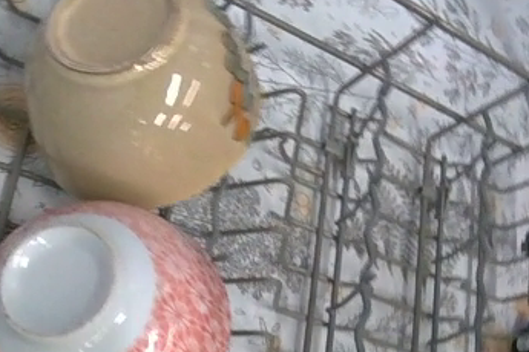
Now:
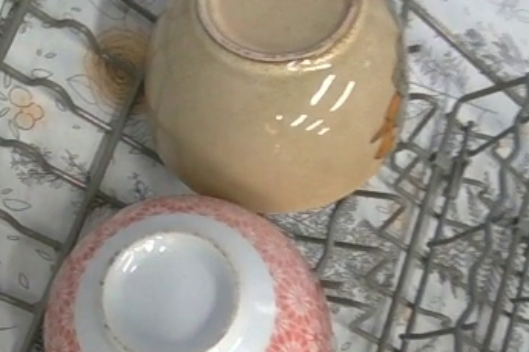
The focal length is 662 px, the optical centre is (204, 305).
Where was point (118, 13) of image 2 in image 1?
[2, 70]
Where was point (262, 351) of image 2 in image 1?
[148, 312]
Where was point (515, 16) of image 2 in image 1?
[380, 13]
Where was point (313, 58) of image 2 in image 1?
[147, 62]
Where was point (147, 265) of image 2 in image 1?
[35, 258]
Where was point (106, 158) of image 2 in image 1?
[10, 193]
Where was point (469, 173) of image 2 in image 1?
[363, 154]
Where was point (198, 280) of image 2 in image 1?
[81, 263]
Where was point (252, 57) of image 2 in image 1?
[96, 71]
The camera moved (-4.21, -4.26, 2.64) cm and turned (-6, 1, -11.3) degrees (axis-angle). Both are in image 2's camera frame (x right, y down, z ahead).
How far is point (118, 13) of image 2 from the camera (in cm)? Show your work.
Same point in image 1: (2, 70)
Lens distortion: small
With the camera's turn undone = (2, 70) rotated by (6, -1, 11.3) degrees = (39, -51)
Disparity in x = 39 - 118 = -79 px
Pixels from centre = 39 - 204 = -165 px
Depth = (focal length * move right - pixels from centre * move ahead) / disparity = (662 * (-4.21) - (-165) * 2.64) / (-79) = (-2787.02 - (-435.6)) / (-79) = -2351.42 / (-79) = 29.8 cm
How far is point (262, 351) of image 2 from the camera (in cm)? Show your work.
Same point in image 1: (148, 312)
Lens distortion: small
With the camera's turn undone = (148, 312) rotated by (6, -1, 11.3) degrees = (143, 231)
Disparity in y = 231 - 351 = -120 px
Pixels from centre = 231 - 305 = -74 px
Depth = (focal length * move down - pixels from centre * move ahead) / disparity = (662 * (-4.26) - (-74) * 2.64) / (-120) = (-2820.12 - (-195.36)) / (-120) = -2624.76 / (-120) = 21.9 cm
